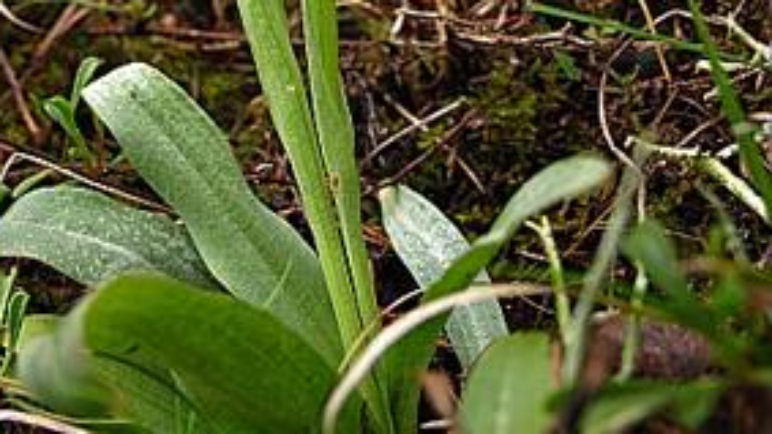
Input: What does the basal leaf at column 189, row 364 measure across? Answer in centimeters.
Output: 2.3 centimeters wide.
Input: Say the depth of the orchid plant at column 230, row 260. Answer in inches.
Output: Roughly 13.6 inches.
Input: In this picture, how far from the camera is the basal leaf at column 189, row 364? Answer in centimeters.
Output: That's 30.7 centimeters.
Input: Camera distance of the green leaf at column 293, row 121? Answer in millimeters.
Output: Maybe 330 millimeters.
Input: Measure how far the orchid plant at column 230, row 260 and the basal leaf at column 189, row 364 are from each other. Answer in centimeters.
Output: About 4.0 centimeters apart.
